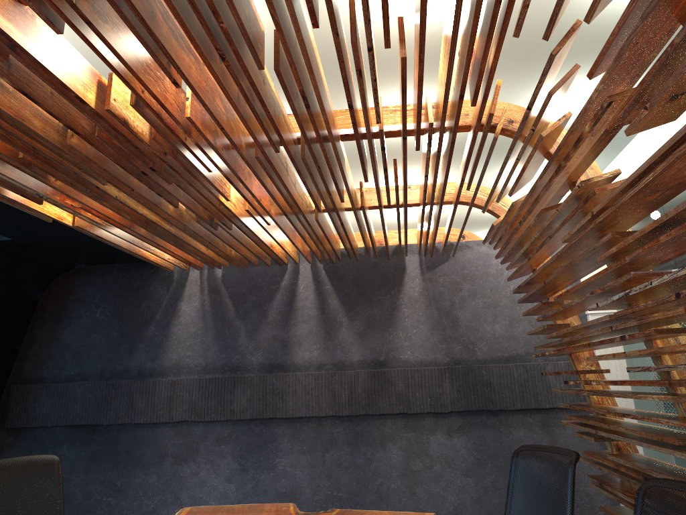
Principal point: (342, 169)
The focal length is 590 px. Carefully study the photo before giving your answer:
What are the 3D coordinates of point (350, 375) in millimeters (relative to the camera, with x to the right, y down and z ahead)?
(83, 2225, 6335)

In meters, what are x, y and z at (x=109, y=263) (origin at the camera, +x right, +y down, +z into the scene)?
(-2.80, 1.13, 7.04)

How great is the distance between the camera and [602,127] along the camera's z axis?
8.70ft

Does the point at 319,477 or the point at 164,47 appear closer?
the point at 164,47

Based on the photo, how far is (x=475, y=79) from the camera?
9.19 ft

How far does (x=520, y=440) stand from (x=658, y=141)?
3307 millimetres

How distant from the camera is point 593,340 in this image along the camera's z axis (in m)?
3.93

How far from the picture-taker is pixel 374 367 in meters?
6.36

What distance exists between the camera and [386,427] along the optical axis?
6.15 metres

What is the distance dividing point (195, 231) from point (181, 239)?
14.4 inches

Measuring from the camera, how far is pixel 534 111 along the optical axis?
3092 mm

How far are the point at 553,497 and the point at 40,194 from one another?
3.68 metres

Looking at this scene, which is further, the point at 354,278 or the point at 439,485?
the point at 354,278

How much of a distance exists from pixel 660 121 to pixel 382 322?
186 inches

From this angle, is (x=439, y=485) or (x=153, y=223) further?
(x=439, y=485)

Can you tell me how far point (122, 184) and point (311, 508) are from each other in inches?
159

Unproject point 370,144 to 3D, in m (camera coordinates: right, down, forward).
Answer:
(0.16, -0.14, 3.40)

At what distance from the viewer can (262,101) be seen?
2.85 metres

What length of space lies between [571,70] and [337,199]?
94.4 inches

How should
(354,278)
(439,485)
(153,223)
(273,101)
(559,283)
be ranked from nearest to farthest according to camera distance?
(273,101), (559,283), (153,223), (439,485), (354,278)

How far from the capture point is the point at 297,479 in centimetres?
607

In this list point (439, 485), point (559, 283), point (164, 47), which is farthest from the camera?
point (439, 485)

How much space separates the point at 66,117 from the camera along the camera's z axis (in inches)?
118
